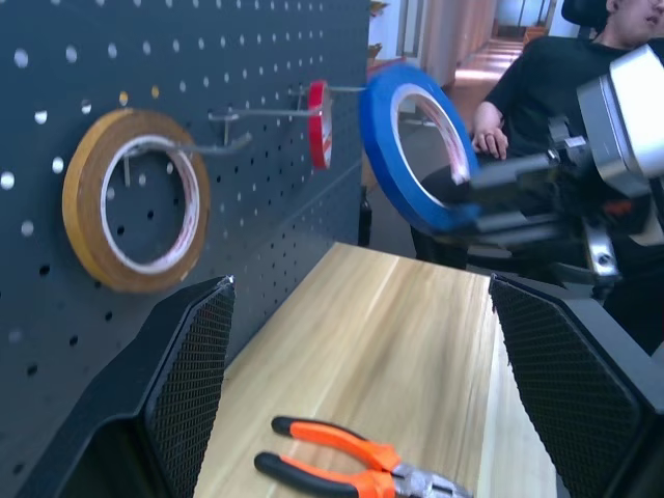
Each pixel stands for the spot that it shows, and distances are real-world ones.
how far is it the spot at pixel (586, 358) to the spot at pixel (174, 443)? 6.9cm
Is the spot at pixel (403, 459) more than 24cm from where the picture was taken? yes
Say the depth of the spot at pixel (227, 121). 29.6cm
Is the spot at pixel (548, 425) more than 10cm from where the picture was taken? no
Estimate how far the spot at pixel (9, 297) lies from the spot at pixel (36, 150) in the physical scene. 6.5cm
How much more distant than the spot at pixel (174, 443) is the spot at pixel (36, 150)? 11.1cm
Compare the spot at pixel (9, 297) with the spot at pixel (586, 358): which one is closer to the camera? the spot at pixel (586, 358)
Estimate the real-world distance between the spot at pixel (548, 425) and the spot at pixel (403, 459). 26.9cm
